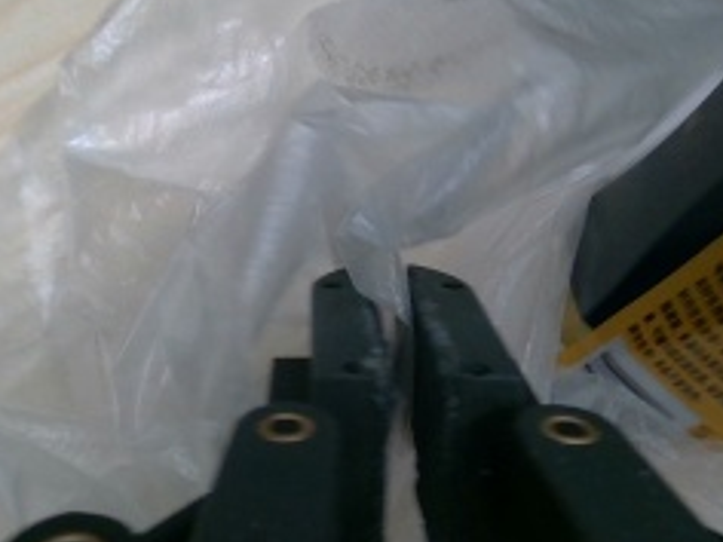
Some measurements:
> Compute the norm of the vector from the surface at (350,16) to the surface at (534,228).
Around 73 mm.
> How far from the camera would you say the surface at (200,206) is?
Around 127 mm.
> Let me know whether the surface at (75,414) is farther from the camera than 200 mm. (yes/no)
No.
